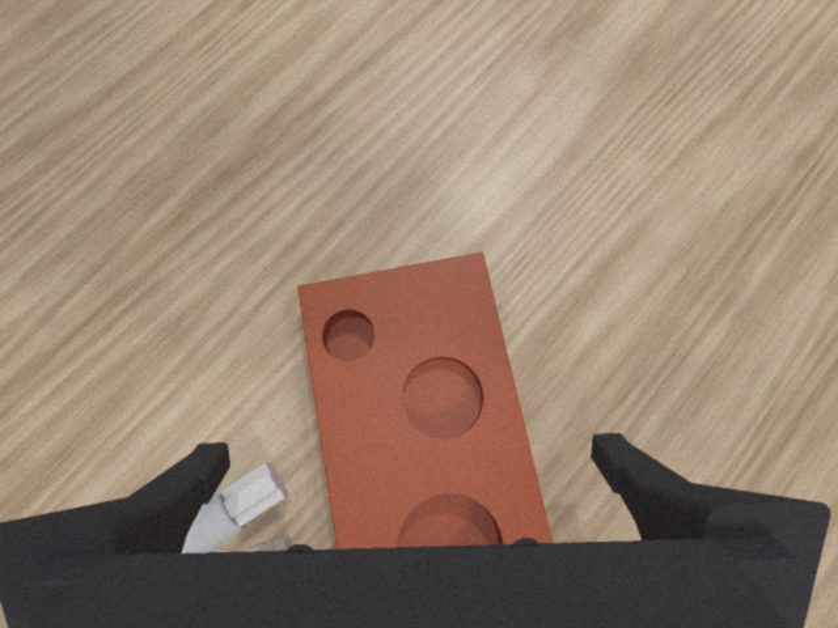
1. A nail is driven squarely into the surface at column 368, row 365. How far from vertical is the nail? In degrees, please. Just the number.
0
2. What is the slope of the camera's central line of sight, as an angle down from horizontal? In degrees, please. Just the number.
76
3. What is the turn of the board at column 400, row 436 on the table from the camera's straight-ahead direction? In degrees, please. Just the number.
14
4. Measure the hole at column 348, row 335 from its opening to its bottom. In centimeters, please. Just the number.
1
